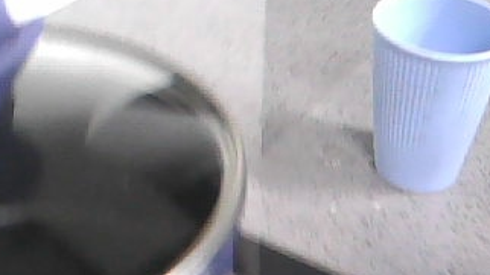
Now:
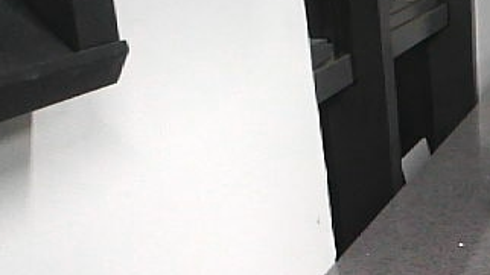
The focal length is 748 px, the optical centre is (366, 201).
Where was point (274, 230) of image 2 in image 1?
out of view
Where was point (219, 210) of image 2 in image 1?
out of view
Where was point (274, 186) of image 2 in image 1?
out of view
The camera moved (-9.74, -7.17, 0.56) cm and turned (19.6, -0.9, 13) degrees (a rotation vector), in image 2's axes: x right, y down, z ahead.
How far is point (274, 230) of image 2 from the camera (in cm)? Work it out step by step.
In image 1: out of view, so can't triangulate
Estimated depth ≈ 72.9 cm
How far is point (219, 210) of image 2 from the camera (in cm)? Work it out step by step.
In image 1: out of view, so can't triangulate
Estimated depth ≈ 63.4 cm
